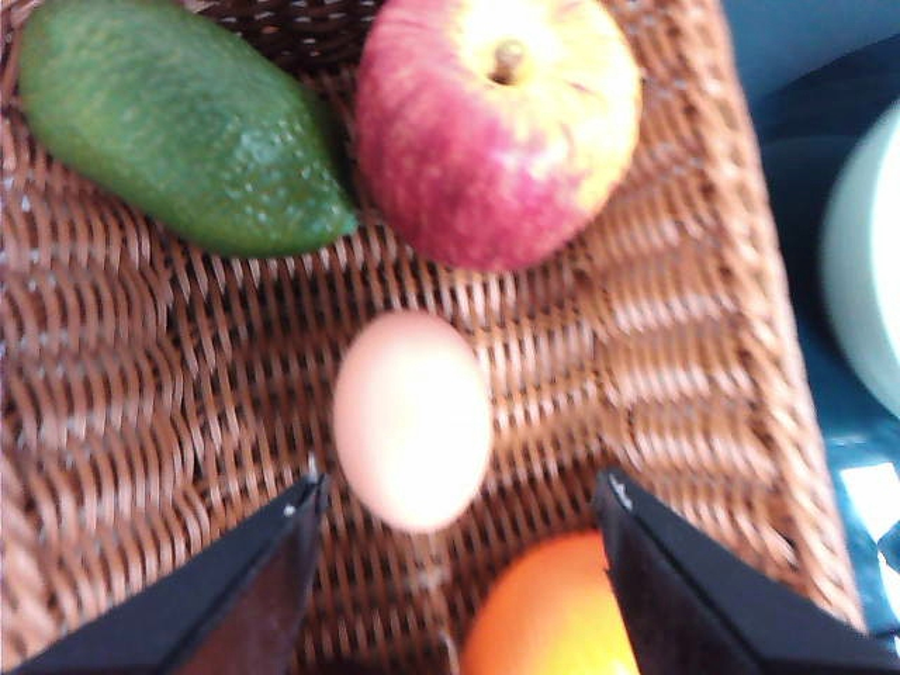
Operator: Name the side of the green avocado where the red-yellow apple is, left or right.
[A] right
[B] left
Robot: A
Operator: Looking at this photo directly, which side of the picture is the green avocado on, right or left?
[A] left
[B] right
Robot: A
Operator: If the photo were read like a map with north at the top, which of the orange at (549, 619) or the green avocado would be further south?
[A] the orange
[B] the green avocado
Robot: A
